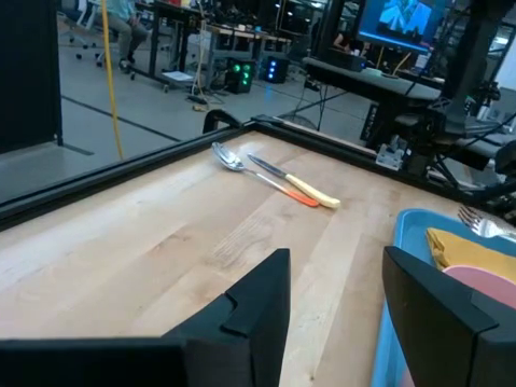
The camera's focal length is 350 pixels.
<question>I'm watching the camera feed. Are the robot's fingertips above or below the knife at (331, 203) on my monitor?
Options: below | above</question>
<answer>below</answer>
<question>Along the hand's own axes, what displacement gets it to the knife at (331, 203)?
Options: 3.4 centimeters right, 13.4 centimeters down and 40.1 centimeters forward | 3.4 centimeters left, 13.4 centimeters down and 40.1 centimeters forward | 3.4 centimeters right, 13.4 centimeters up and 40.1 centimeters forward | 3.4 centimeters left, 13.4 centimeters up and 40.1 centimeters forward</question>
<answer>3.4 centimeters right, 13.4 centimeters down and 40.1 centimeters forward</answer>
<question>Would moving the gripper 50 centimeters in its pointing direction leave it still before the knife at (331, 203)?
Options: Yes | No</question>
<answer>No</answer>
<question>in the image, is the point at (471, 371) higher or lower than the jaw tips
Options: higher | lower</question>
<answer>lower</answer>
